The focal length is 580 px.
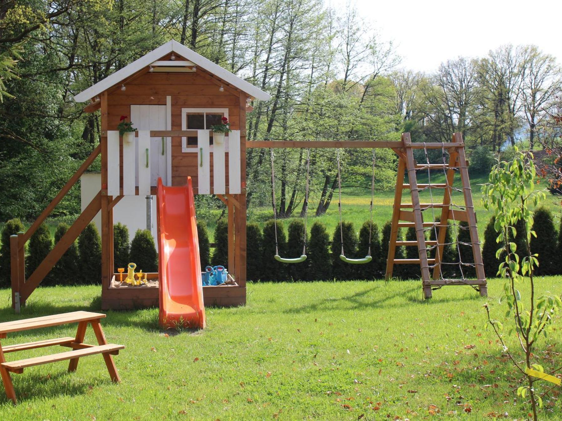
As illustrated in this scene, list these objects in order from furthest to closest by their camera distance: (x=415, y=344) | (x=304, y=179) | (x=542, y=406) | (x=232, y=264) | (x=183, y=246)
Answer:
(x=304, y=179), (x=232, y=264), (x=183, y=246), (x=415, y=344), (x=542, y=406)

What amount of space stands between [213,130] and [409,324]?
179 inches

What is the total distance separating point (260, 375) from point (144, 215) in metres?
11.3

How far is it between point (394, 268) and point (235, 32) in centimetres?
1406

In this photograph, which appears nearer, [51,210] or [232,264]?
[51,210]

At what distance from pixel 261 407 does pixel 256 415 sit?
194 millimetres

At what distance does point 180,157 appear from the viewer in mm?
10472

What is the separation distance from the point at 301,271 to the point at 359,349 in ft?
24.8

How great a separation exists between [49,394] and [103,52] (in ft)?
66.9

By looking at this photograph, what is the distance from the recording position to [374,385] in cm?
556

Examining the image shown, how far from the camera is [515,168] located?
3.33 m

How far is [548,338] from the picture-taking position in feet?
23.3

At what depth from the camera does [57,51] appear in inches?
895

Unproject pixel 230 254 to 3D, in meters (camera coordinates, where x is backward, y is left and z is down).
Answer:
(-12.04, 1.05, 0.91)

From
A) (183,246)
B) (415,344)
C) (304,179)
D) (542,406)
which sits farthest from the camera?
(304,179)

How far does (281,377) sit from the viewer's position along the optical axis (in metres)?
5.82

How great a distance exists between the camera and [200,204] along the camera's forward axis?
77.6 ft

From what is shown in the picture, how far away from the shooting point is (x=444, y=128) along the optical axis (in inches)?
1590

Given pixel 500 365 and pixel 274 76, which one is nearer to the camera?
pixel 500 365

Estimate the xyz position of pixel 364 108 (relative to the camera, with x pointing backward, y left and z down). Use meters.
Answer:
(-27.52, -3.93, -4.80)

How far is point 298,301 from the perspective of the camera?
10551 millimetres

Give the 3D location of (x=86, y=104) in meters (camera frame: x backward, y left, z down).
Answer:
(-24.48, 8.20, -4.48)

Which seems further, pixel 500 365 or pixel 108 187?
pixel 108 187
